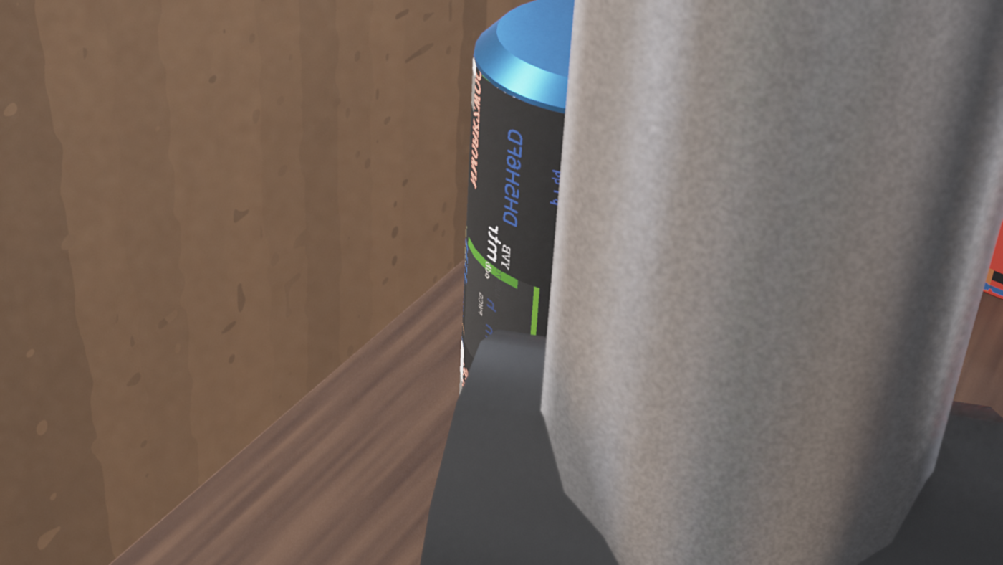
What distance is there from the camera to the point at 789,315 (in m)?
0.142

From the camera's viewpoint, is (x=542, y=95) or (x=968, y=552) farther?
(x=542, y=95)

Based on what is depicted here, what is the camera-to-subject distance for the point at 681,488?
15.7cm

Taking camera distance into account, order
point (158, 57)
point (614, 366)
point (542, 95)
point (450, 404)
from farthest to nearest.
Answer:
point (158, 57) > point (450, 404) > point (542, 95) > point (614, 366)

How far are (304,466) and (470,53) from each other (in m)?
0.733

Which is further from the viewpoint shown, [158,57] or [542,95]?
[158,57]

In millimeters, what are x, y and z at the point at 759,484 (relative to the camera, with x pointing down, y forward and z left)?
(22, 153, -29)

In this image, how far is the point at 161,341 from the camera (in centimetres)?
81.4

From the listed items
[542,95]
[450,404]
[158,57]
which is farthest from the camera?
[158,57]

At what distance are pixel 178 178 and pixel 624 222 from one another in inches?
26.29

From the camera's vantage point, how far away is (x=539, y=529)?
168mm

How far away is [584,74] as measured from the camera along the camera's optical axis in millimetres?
148

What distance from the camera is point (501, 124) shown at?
0.826 ft

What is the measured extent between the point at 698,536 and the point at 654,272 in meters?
0.034

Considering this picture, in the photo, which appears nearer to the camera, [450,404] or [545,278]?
[545,278]

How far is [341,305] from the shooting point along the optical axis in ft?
3.259

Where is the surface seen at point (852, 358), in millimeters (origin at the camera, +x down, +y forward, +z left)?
(8, 145, -37)

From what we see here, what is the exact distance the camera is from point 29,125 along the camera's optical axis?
668mm

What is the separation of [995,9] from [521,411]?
7.7 centimetres

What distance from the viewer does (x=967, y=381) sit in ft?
1.325

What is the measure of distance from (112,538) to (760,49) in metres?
0.766

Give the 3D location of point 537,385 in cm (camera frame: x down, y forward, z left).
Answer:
(1.4, 18.2, -0.5)

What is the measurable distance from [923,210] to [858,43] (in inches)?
0.81
